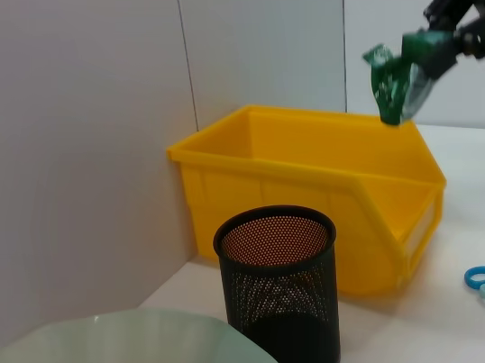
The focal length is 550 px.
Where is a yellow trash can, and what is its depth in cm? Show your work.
Pixel: (370, 173)
Edge pixels: (182, 179), (440, 216)
Apparent size = sqrt((440 - 182)^2 + (216 - 179)^2) = 261 px
Actual size ≈ 24.0 cm
Depth = focal length * actual size / apparent size = 550 * 24.0 / 261 = 50.6 cm
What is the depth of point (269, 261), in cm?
41.0
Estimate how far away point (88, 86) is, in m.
0.40
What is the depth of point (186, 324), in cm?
37.1
